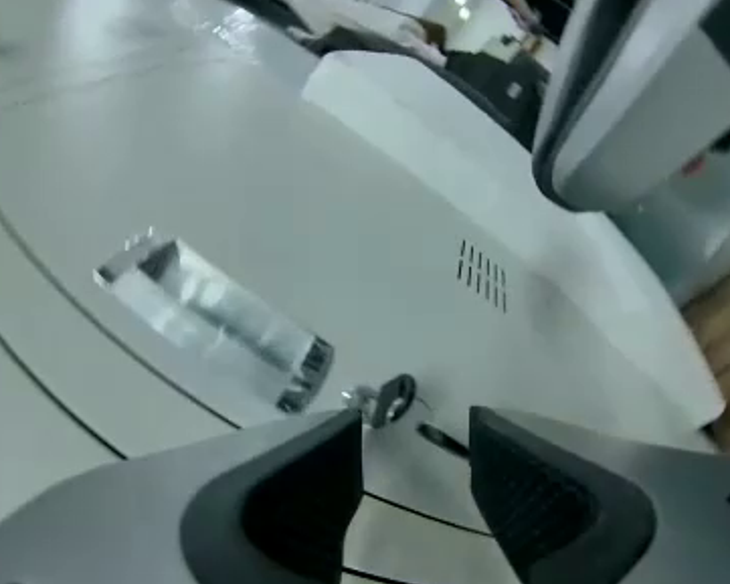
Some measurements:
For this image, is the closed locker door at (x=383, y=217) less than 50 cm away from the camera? Yes
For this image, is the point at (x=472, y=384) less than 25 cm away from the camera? Yes
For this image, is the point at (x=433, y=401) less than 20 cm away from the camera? Yes
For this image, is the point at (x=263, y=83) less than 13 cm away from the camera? No
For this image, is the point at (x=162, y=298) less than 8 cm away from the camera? No
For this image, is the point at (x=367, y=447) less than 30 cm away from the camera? Yes
